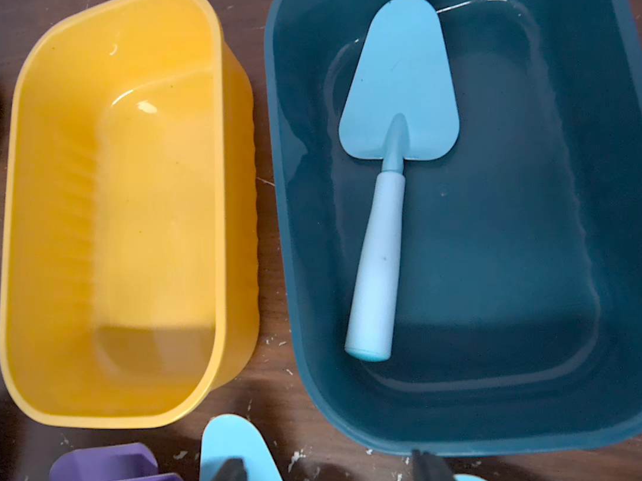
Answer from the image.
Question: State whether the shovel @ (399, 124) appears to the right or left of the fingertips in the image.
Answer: right

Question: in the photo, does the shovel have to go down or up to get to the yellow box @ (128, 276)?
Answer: down

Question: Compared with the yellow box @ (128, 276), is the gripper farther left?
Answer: no

